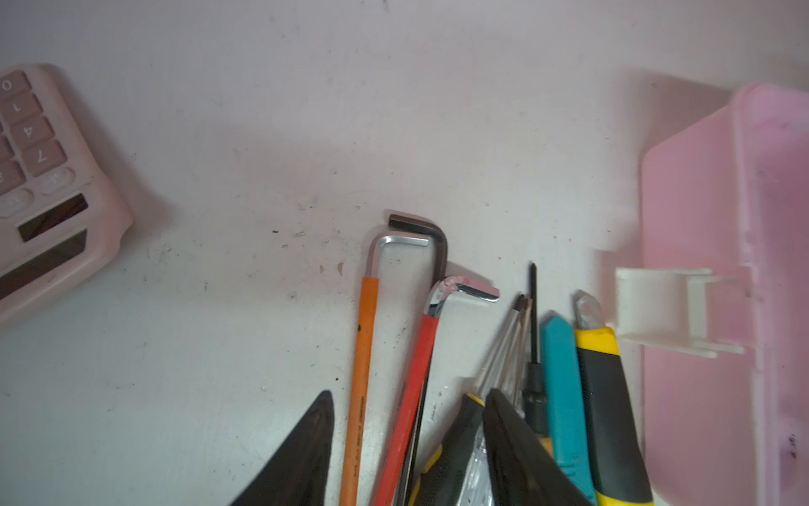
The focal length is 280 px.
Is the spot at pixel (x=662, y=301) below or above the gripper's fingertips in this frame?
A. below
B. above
B. above
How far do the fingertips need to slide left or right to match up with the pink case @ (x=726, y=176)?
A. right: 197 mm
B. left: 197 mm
A. right: 197 mm
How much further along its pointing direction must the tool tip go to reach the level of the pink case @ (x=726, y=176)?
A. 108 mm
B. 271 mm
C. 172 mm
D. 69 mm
A. 108 mm
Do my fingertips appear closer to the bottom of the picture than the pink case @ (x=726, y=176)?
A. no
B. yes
B. yes
